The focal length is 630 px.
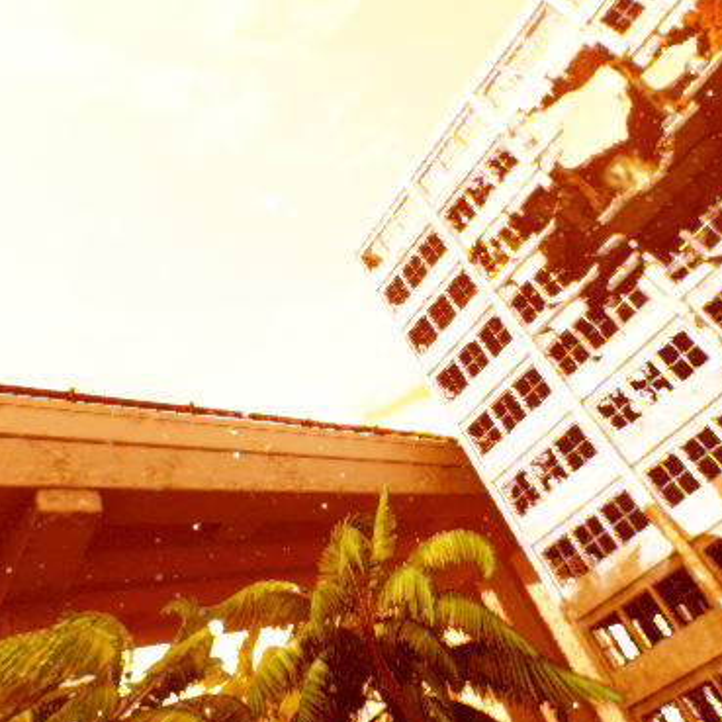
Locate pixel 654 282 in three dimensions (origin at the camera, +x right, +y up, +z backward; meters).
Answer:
(10.42, 2.73, -21.65)

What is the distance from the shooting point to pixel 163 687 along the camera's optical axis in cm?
1263

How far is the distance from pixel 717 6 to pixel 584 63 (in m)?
5.26

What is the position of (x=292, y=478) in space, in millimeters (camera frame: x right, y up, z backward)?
(-2457, -4392, -23303)

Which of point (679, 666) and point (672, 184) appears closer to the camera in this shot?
point (679, 666)

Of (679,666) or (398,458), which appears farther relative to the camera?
(398,458)

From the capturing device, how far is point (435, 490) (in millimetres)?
28359

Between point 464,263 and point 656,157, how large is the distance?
14.3 metres

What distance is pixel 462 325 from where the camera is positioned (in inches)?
1090

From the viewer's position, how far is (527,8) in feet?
91.5

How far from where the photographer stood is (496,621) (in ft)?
45.9

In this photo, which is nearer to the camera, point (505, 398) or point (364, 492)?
point (364, 492)

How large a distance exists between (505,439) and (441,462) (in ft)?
17.2

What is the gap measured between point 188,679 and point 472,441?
56.5 feet

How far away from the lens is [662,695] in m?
19.3

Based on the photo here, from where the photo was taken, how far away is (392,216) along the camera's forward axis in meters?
32.5

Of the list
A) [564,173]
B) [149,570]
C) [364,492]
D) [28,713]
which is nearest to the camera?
[28,713]

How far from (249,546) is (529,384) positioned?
1288 cm

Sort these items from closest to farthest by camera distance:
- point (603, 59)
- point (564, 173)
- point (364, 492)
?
1. point (364, 492)
2. point (603, 59)
3. point (564, 173)

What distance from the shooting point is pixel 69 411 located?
19.3 metres

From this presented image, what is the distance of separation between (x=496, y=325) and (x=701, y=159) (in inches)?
422

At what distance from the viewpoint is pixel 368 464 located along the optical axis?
26.4 metres

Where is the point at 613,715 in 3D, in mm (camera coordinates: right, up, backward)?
(28257, -39463, -67403)
